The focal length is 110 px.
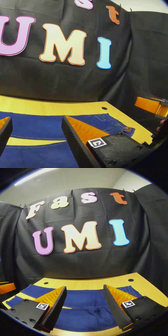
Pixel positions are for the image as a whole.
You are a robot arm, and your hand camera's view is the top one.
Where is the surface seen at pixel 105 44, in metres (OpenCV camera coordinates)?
(0.211, -0.353, 0.808)

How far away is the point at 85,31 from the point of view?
0.692 meters

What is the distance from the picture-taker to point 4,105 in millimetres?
442

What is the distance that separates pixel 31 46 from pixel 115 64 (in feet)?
2.347

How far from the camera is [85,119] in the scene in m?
0.580

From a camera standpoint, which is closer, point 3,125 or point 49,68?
point 3,125

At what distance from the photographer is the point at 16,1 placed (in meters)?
0.359

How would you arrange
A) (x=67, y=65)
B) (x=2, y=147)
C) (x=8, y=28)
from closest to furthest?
(x=2, y=147)
(x=8, y=28)
(x=67, y=65)

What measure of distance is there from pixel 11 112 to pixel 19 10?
0.710m

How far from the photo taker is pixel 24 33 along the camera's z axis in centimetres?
46.0

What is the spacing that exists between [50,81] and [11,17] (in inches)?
21.47

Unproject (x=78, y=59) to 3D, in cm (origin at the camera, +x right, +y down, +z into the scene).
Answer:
(-3.1, -18.4, 69.7)

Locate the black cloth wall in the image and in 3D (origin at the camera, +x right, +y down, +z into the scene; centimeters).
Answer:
(37, 69), at (-27.7, -10.2, 57.5)

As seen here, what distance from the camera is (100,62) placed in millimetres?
809

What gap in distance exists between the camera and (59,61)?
2.075 ft

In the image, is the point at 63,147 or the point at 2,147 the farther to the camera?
the point at 63,147

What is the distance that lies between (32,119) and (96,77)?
1.902 ft

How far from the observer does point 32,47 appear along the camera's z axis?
1.697 ft

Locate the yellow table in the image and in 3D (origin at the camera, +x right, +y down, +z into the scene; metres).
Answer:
(40, 106), at (-0.251, 0.162, 0.582)
